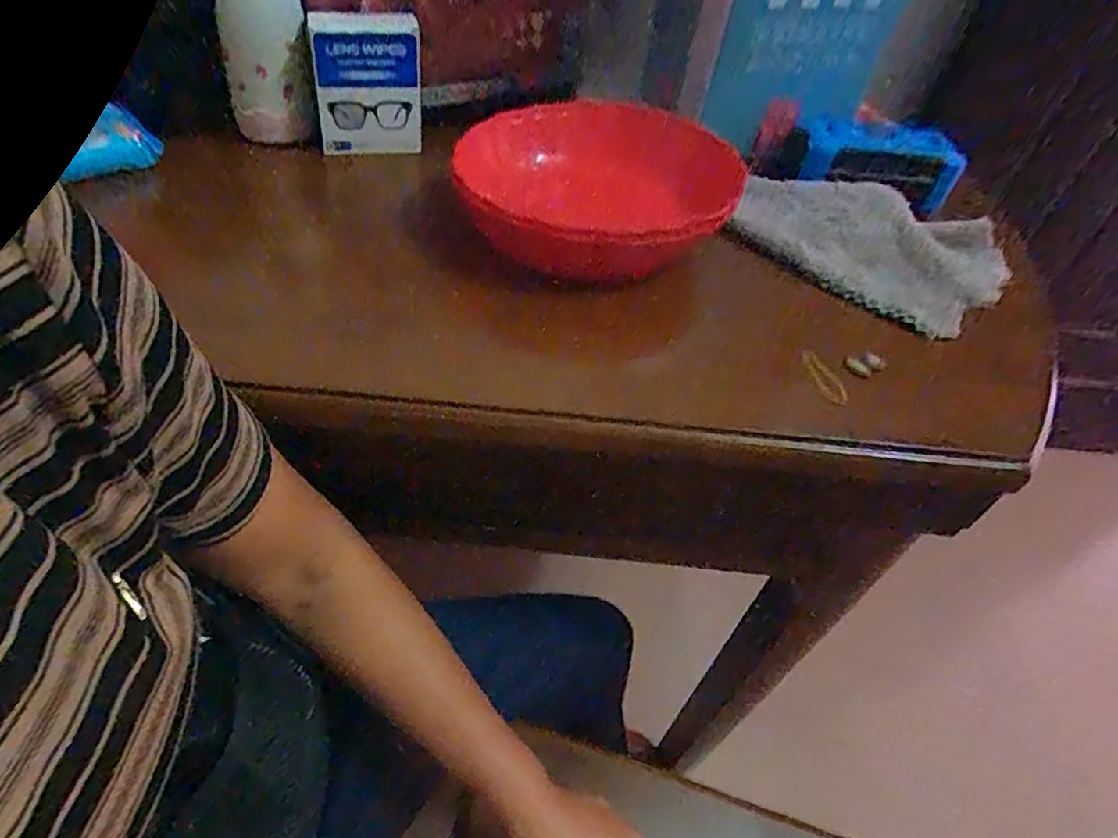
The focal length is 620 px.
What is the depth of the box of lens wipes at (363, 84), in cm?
56.4
